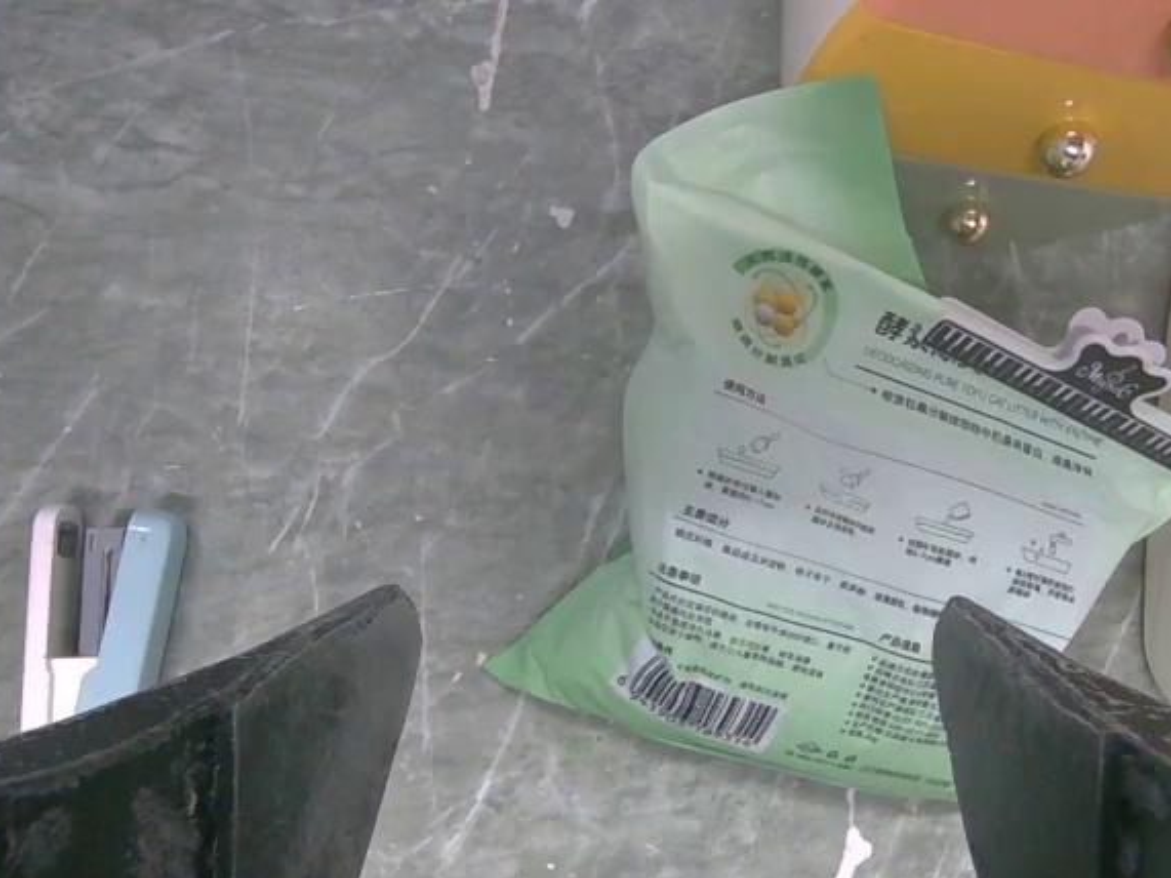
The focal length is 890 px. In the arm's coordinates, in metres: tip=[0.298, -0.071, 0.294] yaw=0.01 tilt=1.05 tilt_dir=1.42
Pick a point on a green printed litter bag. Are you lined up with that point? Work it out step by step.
Green printed litter bag: at (889, 460)
Spot straight below the gripper: (538, 615)
Gap right in the image: about 0.130 m
Gap up in the image: about 0.063 m
Image right, in the arm's axes = (cos(yaw), sin(yaw)) = (cos(0.01), sin(0.01)) = (1.000, 0.010)
Image up, in the arm's axes = (-sin(yaw), cos(yaw)) = (-0.010, 1.000)
Move = gap right * image right + gap up * image up = 0.130 * (1.000, 0.010) + 0.063 * (-0.010, 1.000) = (0.129, 0.064) m
New position = tip + move = (0.298, -0.071) + (0.129, 0.064) = (0.427, -0.007) m
Length of the move = sqrt(0.129^2 + 0.064^2) = 0.144 m
Lined up (within 0.02 m)? 0.144 >= 0.02, so no
